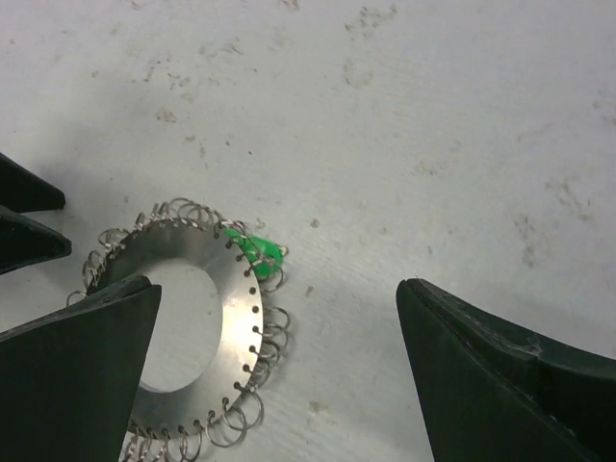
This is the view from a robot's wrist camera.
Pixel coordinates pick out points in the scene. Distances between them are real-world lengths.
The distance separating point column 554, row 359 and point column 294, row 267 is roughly 0.196 m.
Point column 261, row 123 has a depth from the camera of 0.300 m.
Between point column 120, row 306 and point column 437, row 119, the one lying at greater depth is point column 437, row 119.
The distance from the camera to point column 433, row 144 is 0.263 m.
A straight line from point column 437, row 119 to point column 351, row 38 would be 0.092 m long.
